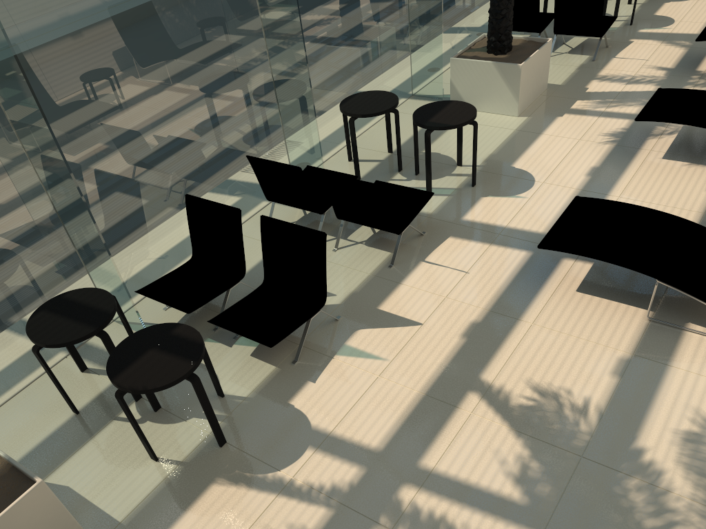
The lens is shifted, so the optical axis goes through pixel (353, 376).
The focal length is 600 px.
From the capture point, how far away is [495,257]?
5.80 metres

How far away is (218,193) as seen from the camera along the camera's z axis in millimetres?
6340

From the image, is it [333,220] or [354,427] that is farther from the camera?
[333,220]

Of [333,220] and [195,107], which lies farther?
[333,220]

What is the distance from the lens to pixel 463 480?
4063mm

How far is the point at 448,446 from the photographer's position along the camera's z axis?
428 cm

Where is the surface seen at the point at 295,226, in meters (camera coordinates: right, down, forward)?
(-0.48, -1.24, 4.97)

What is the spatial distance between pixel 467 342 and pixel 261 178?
9.37ft

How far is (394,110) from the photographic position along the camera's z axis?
22.1ft

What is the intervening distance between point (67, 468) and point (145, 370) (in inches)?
45.7

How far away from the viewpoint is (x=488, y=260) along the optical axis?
19.0ft

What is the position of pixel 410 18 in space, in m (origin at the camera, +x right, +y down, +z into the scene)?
(0.78, -4.82, 8.10)

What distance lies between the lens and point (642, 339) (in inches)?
189

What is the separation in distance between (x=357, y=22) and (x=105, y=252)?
4.53m

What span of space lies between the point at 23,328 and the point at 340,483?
3052 mm

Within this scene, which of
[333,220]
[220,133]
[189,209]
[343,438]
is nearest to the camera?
[343,438]

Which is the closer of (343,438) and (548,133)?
(343,438)

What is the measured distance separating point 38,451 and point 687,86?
8.83 metres

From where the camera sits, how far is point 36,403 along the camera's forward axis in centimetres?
508

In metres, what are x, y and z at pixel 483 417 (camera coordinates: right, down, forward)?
(0.96, 0.30, 4.43)

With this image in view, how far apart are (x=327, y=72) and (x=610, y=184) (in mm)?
3497

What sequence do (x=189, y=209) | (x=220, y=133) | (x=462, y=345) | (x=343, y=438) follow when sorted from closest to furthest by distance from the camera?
(x=343, y=438) → (x=462, y=345) → (x=189, y=209) → (x=220, y=133)

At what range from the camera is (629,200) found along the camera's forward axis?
20.4 ft
